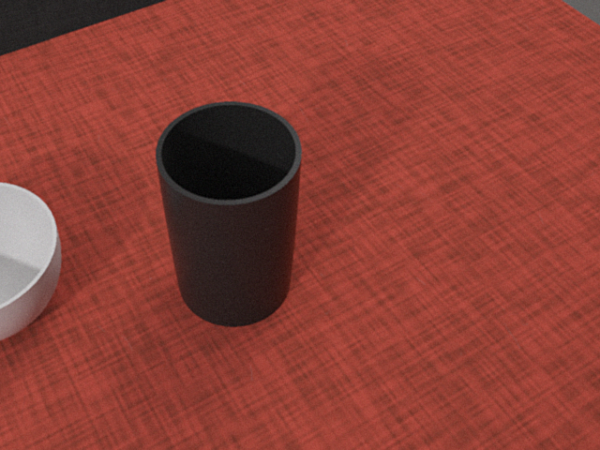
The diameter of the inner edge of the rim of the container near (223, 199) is 7.4 cm.
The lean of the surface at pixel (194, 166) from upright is 1 deg.
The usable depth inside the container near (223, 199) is 12.1 cm.
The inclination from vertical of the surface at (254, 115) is 0 deg.
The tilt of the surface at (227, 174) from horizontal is 89 deg.
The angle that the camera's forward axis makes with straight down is 40 deg.
